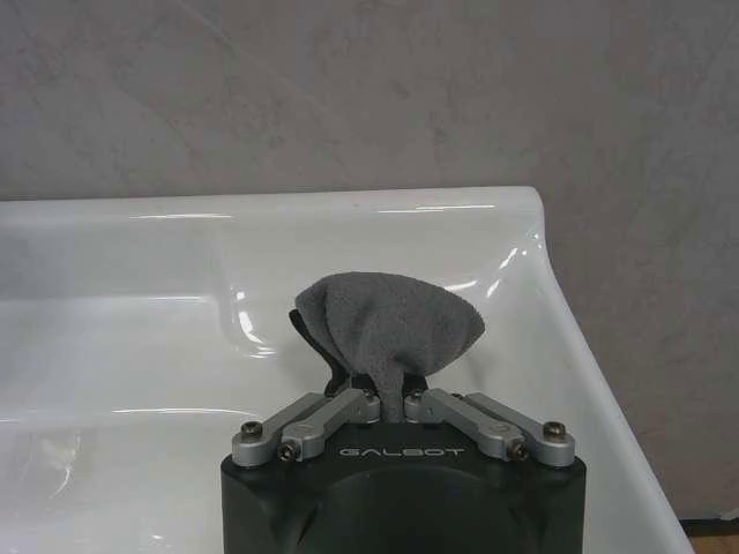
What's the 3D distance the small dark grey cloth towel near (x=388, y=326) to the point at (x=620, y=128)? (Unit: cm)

22.8 cm

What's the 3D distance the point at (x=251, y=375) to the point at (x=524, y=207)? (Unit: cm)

21.7 cm

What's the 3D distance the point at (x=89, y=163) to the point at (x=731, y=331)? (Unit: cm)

59.4 cm

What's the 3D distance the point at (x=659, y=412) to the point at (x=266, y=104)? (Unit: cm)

59.5 cm

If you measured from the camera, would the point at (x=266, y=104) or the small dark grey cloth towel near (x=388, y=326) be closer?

the small dark grey cloth towel near (x=388, y=326)

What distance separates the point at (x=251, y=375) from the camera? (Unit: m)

0.294 m

